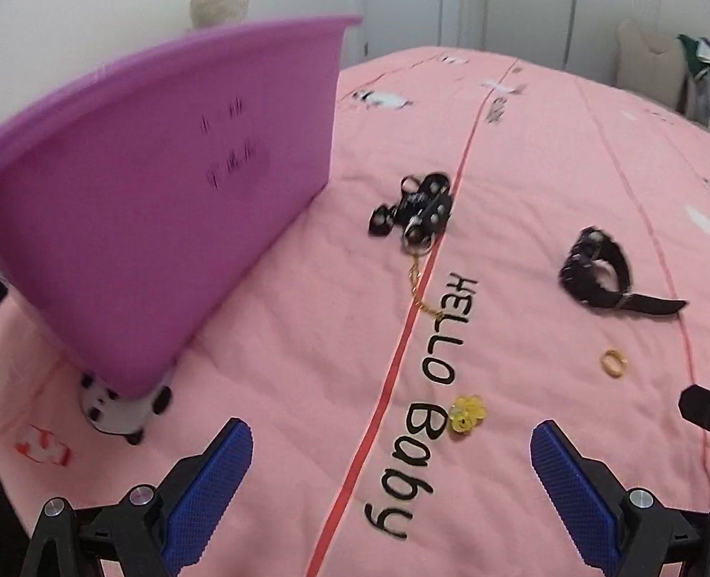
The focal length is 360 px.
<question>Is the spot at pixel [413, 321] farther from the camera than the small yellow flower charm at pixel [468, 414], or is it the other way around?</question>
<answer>Between the spot at pixel [413, 321] and the small yellow flower charm at pixel [468, 414], the object deeper in the scene is the spot at pixel [413, 321].</answer>
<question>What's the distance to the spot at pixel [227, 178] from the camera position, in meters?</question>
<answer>The distance between the lens and the spot at pixel [227, 178] is 0.205 m.</answer>
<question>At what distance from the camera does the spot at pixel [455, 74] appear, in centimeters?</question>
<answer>The distance from the camera to the spot at pixel [455, 74] is 77.1 cm.</answer>
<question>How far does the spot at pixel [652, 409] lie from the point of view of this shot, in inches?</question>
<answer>The spot at pixel [652, 409] has a depth from the camera of 6.7 in.</answer>
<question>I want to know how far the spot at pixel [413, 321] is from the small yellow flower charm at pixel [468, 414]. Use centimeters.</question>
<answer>A string stretched from the spot at pixel [413, 321] to the small yellow flower charm at pixel [468, 414] would measure 7.7 cm.</answer>
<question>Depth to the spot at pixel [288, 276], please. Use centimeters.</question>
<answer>The depth of the spot at pixel [288, 276] is 27.0 cm.</answer>
